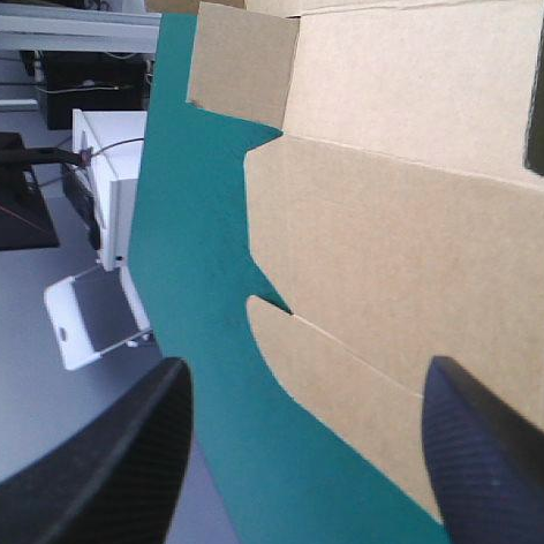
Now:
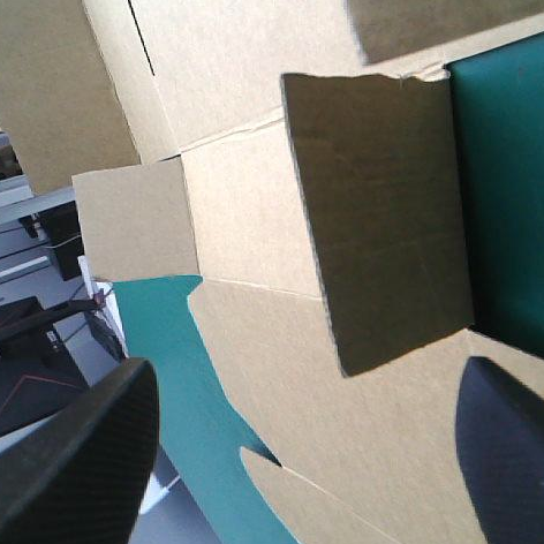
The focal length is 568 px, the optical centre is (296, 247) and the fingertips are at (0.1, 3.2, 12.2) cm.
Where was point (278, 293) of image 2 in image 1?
[370, 154]
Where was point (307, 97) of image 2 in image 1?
out of view
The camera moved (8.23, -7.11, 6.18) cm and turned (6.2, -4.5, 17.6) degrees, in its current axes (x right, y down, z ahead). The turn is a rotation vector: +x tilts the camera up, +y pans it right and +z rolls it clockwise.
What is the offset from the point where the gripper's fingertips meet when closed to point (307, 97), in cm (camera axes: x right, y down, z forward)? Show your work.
Same point in image 1: out of view, so can't triangulate
Estimated depth ~ 15.8 cm
Right of the camera = (x - centre x) * depth / focal length = (307 - 296) * 15.8 / 568 = 0.3 cm
Down from the camera = (y - centre y) * depth / focal length = (97 - 247) * 15.8 / 568 = -4.2 cm
From the fingertips = (right, down, depth) - fingertips = (0.3, -4.2, 15.8) - (0.1, 3.2, 12.2) = (0.2, -7.4, 3.6) cm
Would the fingertips close on that exact spot? no
